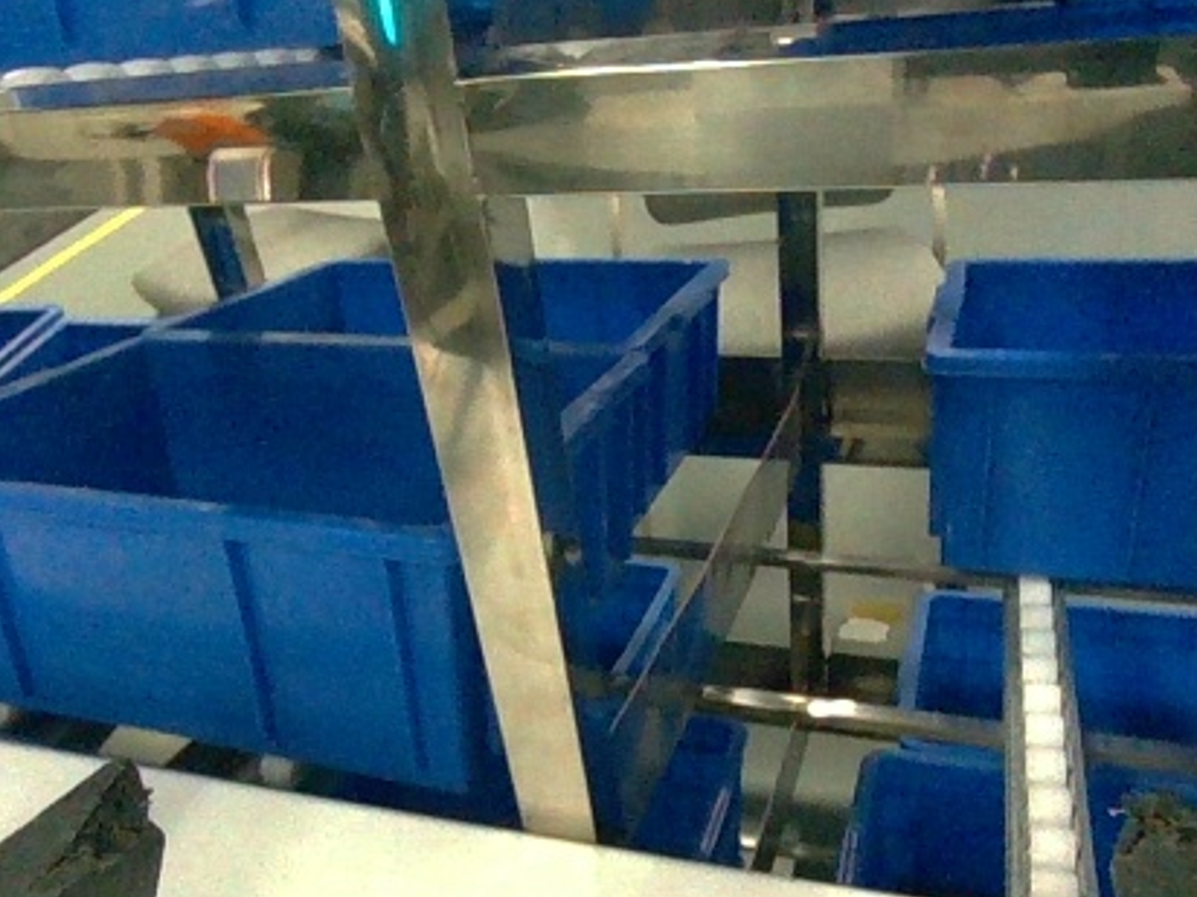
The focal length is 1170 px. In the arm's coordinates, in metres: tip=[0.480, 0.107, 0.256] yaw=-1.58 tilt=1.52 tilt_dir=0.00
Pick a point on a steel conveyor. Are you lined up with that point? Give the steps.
Steel conveyor: at (448, 396)
Going straight down, the gripper lands: below the image
Error right in the image ~ -0.061 m
Error up in the image ~ 0.300 m
Image right, in the arm's axes = (cos(yaw), sin(yaw)) = (cos(-1.58), sin(-1.58)) = (-0.009, -1.000)
Image up, in the arm's axes = (-sin(yaw), cos(yaw)) = (1.000, -0.009)
Move = error right * image right + error up * image up = -0.061 * (-0.009, -1.000) + 0.300 * (1.000, -0.009) = (0.301, 0.058) m
Goal = tip + move = (0.480, 0.107) + (0.301, 0.058) = (0.781, 0.165) m
Length of the move = sqrt(0.301**2 + 0.058**2) = 0.307 m
Lined up (within 0.02 m)? 0.307 >= 0.02, so no
